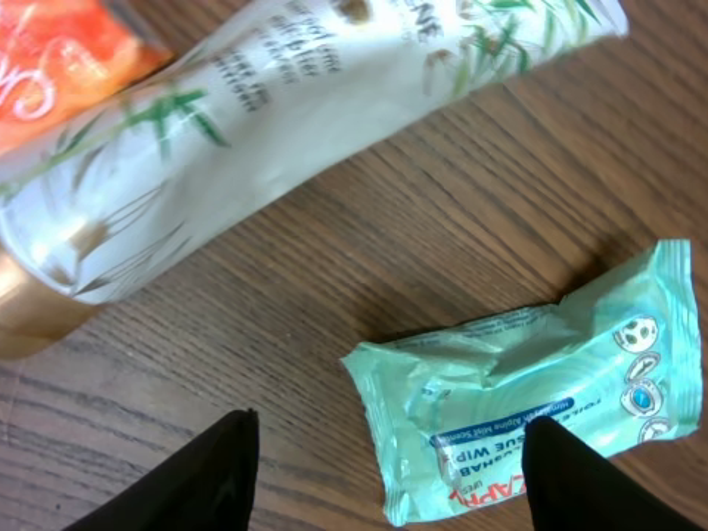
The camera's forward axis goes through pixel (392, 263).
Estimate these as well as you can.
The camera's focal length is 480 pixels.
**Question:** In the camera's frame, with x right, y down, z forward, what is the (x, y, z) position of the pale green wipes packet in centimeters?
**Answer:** [5.2, 3.8, 16.2]

